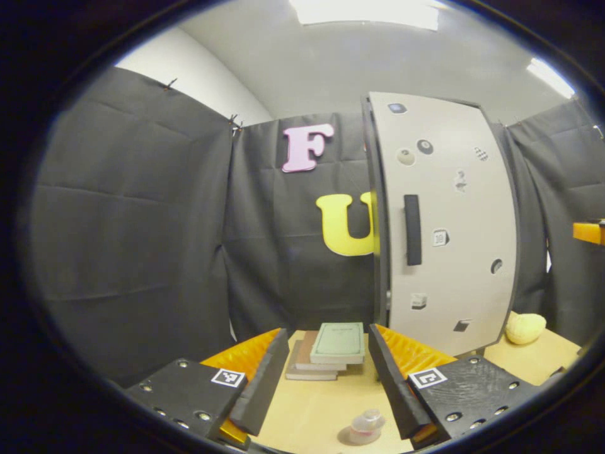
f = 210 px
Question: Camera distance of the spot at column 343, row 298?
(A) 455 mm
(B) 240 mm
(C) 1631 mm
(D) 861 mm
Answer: (D) 861 mm

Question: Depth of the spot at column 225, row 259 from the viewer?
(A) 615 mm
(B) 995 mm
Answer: (B) 995 mm

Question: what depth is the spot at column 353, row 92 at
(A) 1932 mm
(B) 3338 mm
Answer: (A) 1932 mm

